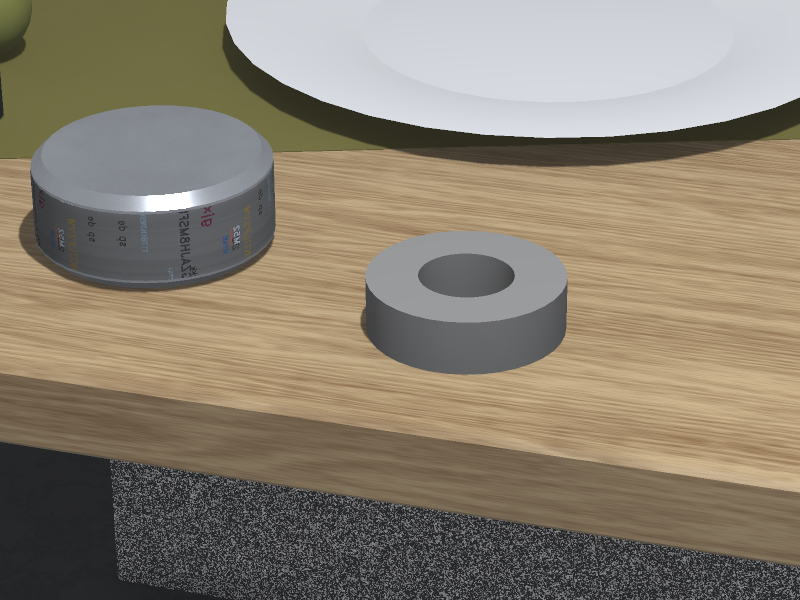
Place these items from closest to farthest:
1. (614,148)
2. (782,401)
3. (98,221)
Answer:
(782,401), (98,221), (614,148)

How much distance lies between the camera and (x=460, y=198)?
972 millimetres

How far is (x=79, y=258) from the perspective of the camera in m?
0.907

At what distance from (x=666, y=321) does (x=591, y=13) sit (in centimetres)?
27.0

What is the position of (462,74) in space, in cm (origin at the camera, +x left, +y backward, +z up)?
(-2.5, -106.4, 9.1)

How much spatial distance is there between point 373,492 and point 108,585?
5.002 ft

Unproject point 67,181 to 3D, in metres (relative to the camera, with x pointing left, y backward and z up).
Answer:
(0.113, -0.904, 0.040)

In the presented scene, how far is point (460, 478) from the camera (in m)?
0.826

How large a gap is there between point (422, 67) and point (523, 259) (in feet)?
0.674

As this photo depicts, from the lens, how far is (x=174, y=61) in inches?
42.87

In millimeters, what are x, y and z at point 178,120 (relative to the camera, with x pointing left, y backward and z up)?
(79, -949, 64)

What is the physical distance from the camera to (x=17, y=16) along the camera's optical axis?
1075mm

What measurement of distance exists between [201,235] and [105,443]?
8.4cm

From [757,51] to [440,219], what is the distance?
0.189 meters

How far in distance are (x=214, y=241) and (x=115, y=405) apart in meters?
0.080

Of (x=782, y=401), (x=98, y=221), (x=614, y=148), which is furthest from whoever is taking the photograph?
(x=614, y=148)

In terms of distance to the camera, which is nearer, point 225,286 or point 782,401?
point 782,401

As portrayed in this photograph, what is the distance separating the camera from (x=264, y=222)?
3.029 ft

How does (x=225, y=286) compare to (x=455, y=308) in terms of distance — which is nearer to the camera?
(x=455, y=308)

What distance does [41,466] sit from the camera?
2511mm

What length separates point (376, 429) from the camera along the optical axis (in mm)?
828

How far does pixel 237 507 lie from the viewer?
2264mm

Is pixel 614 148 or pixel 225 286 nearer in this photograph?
pixel 225 286
